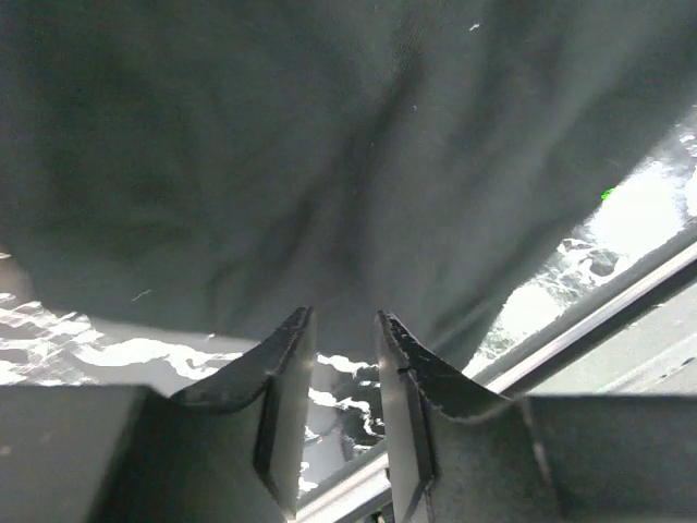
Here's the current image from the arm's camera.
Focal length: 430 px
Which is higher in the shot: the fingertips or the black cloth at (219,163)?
The black cloth at (219,163) is higher in the shot.

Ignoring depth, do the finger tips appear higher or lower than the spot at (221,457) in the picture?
In the picture, the finger tips appear higher than the spot at (221,457).

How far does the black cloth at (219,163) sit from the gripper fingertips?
About 8.0 centimeters from the black cloth at (219,163).

